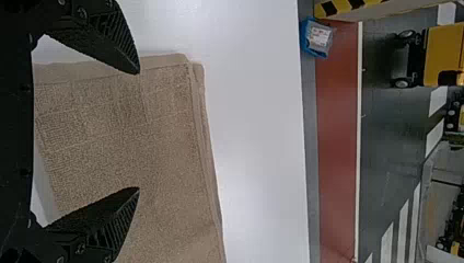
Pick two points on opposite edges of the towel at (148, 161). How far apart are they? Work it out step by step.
Actual size ≈ 17.5 cm
Edges: (42, 170), (211, 157)
Size in pixels = √((211 - 42)² + (170 - 157)²) = 169 px
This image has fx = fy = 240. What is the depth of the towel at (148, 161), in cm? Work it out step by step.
Depth = focal length × actual size / size in pixels = 240 × 17.5 / 169 = 24.9 cm
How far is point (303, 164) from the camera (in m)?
0.469
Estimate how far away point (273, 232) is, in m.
0.434
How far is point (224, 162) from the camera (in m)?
0.342
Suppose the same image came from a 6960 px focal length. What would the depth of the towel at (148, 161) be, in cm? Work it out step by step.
Depth = focal length × actual size / size in pixels = 6960 × 17.5 / 169 = 720.7 cm
